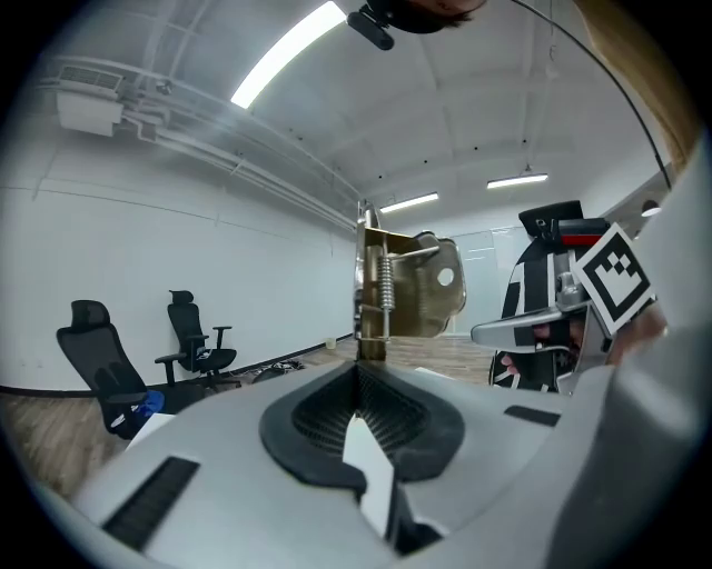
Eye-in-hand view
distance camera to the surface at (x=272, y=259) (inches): 102
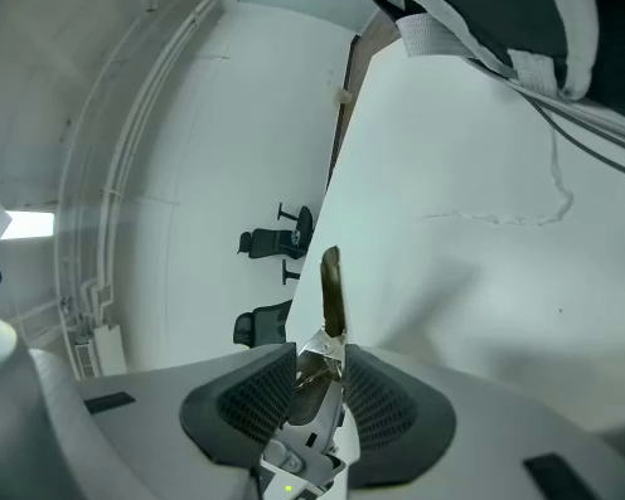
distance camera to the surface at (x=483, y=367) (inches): 4
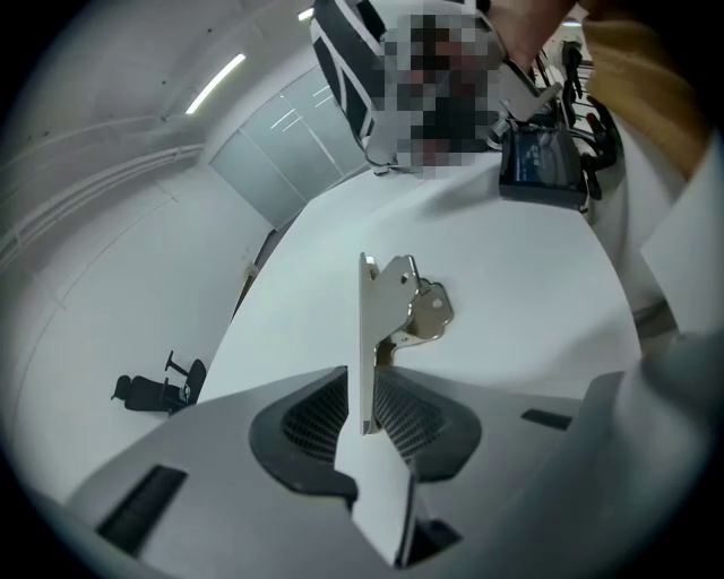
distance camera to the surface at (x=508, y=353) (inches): 3
